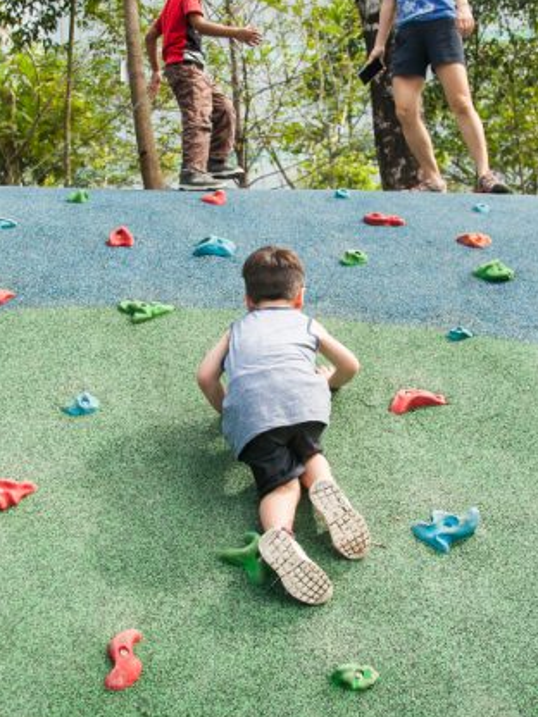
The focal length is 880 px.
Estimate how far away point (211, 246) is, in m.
4.965
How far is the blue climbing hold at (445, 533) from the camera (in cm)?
287.7
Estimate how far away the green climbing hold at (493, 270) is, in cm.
483.2
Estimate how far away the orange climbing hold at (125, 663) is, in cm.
237.7
